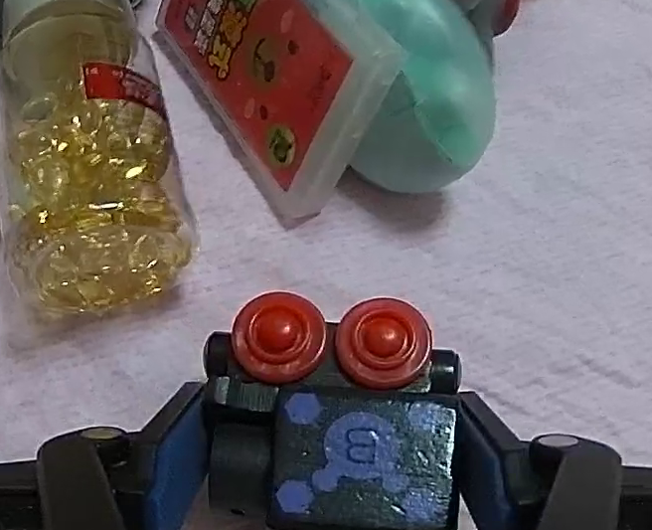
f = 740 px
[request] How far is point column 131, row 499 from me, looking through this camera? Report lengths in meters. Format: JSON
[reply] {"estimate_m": 0.095}
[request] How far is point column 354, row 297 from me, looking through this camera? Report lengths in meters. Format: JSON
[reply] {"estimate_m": 0.187}
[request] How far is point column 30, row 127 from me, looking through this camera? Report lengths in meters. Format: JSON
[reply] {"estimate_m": 0.162}
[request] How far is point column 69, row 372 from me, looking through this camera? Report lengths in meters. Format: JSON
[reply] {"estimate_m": 0.176}
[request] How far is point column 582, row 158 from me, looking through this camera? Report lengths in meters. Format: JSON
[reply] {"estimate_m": 0.208}
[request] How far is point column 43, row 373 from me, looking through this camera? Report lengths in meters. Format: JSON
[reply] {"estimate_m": 0.176}
